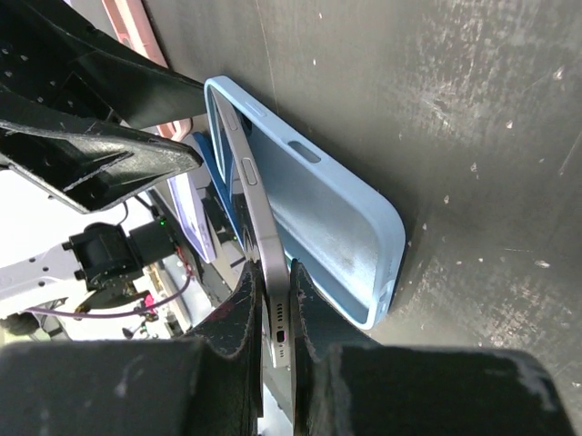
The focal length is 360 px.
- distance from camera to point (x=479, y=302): 11.6 cm
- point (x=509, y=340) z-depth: 11.2 cm
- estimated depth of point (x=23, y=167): 18.2 cm
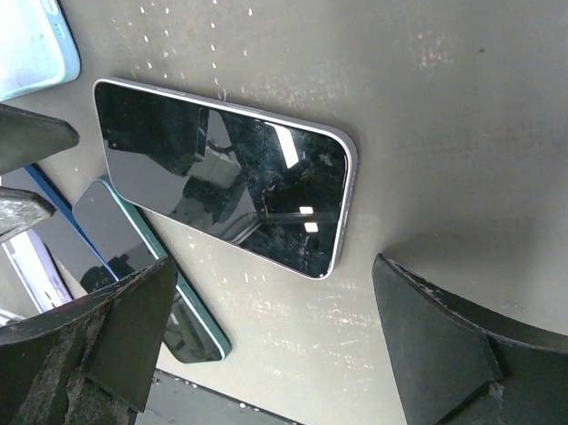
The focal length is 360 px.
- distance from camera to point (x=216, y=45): 14.9 cm
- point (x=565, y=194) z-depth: 10.5 cm
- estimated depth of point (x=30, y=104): 24.8 cm
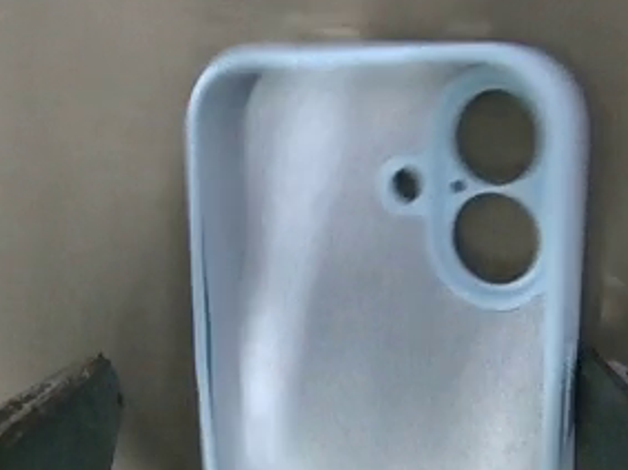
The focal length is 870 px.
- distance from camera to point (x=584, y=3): 13.8 cm
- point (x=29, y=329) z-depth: 22.4 cm
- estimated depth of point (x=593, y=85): 14.0 cm
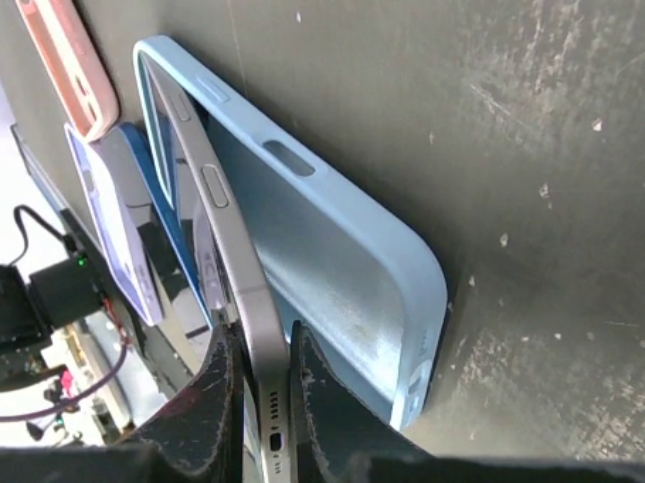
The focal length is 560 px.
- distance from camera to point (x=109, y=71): 27.3 cm
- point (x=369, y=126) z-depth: 13.0 cm
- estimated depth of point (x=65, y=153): 47.7 cm
